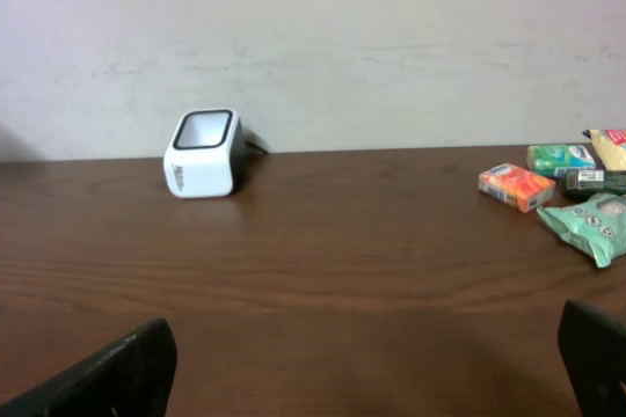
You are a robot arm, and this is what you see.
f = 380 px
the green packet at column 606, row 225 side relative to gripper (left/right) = Right.
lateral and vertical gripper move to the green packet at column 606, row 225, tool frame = 23.4cm to the right, 9.1cm down.
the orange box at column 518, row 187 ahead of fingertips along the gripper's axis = 32.7cm.
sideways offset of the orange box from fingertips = 18.1cm to the right.
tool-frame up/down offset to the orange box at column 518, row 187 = 8.6cm down.
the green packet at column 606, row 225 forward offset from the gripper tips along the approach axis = 24.4cm.
